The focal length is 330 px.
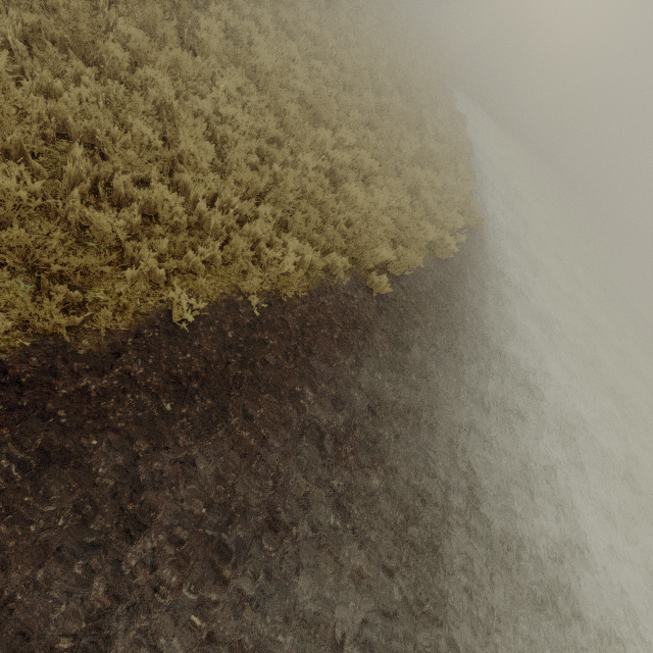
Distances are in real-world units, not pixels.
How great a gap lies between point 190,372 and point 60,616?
2.25 meters

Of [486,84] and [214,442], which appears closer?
[214,442]

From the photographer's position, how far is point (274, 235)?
5594mm

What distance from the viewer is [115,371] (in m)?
3.51

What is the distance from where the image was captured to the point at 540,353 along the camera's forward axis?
11273 millimetres

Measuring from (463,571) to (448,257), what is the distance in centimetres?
819

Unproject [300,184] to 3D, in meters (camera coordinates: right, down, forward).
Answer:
(-0.53, -2.92, 6.69)

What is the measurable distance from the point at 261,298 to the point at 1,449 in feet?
10.8

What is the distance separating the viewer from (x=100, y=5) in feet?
19.0

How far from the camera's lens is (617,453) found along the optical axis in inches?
443

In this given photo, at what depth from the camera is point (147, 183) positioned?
491cm

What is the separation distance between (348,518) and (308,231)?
4883 mm

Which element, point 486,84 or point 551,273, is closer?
point 551,273

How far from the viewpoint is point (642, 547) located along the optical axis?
29.5 feet

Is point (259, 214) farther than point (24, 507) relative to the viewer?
Yes

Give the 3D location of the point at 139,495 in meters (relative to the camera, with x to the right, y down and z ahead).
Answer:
(-1.81, 1.63, 3.16)

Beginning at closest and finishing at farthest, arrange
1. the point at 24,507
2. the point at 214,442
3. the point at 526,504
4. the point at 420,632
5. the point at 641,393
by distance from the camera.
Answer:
the point at 24,507 → the point at 214,442 → the point at 420,632 → the point at 526,504 → the point at 641,393

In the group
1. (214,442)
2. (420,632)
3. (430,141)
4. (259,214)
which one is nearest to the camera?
(214,442)

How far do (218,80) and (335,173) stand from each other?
10.3ft

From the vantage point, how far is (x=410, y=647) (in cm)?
400

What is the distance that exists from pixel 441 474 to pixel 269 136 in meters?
7.41
